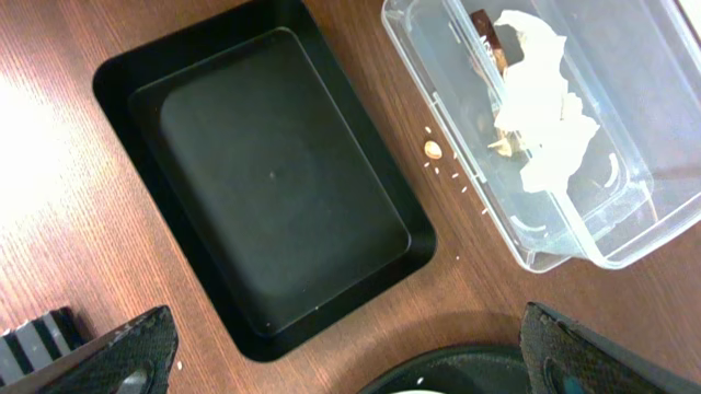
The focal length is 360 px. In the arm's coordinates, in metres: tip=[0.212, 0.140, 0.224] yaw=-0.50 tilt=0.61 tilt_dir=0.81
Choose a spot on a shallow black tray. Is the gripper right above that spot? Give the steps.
Shallow black tray: pixel (290, 208)
Spot straight below the gripper: (304, 266)
Gap right in the image ≈ -0.014 m
Gap up in the image ≈ 0.053 m
Image right, in the arm's axes = (cos(yaw), sin(yaw)) = (cos(-0.50), sin(-0.50)) = (0.878, -0.479)
Image up, in the arm's axes = (-sin(yaw), cos(yaw)) = (0.479, 0.878)
Move = gap right × image right + gap up × image up = -0.014 × (0.878, -0.479) + 0.053 × (0.479, 0.878) = (0.013, 0.053) m
New position = tip + move = (0.212, 0.140) + (0.013, 0.053) = (0.225, 0.193) m
Distance to move = √(0.013² + 0.053²) = 0.055 m
Lined up (within 0.02 m)? 0.055 ≥ 0.02, so no
